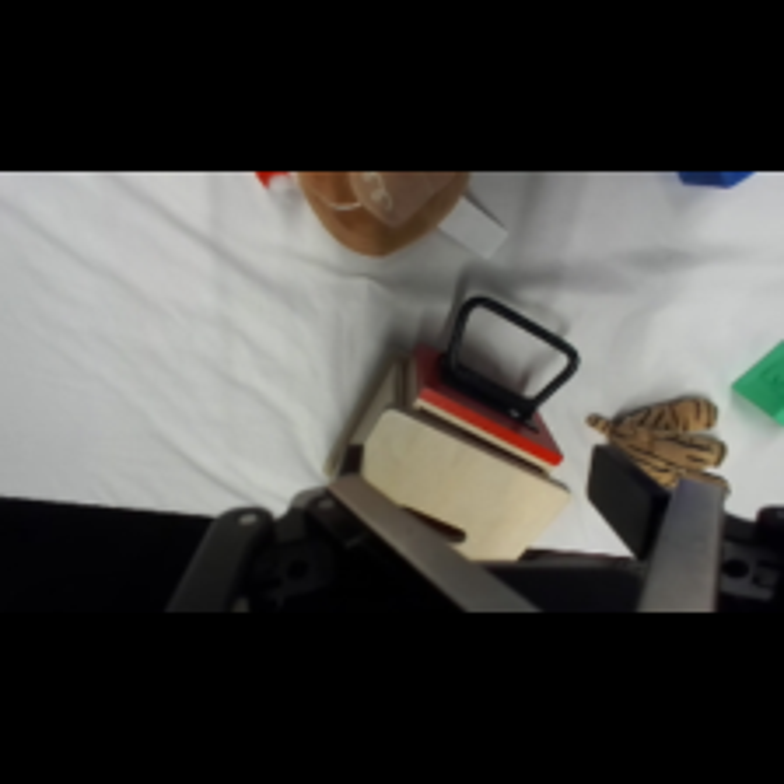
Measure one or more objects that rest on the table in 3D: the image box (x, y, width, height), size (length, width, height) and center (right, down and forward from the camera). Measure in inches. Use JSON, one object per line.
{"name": "red object", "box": [413, 346, 151, 123], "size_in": [4.8, 0.8, 3.8], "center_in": [2.9, 0.1, 13.5]}

